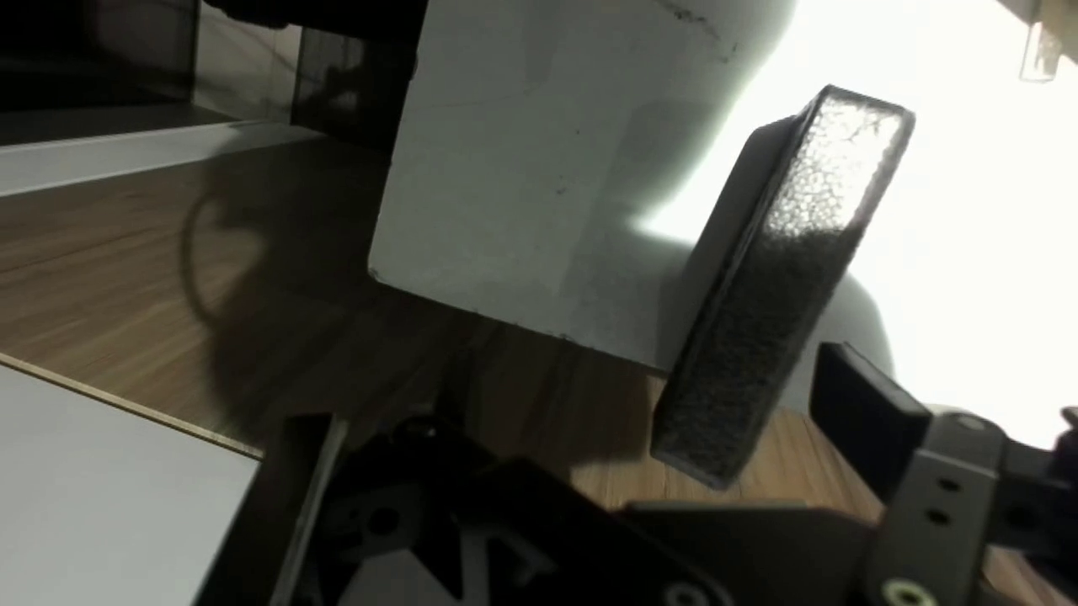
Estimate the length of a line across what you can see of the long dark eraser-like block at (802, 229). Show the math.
Physical span ~ 13.4 cm
Endpoints: (680, 470), (870, 97)
Span in pixels = sqrt((870 - 680)**2 + (470 - 97)**2) = 419 px
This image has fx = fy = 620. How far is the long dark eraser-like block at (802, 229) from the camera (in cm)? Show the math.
Depth = focal length * physical span / span in pixels = 620 * 13.4 / 419 = 19.8 cm
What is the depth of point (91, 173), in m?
0.721
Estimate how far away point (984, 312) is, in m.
0.221
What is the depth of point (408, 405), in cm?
47.3
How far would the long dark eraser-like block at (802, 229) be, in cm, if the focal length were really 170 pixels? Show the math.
Depth = focal length * physical span / span in pixels = 170 * 13.4 / 419 = 5.4 cm
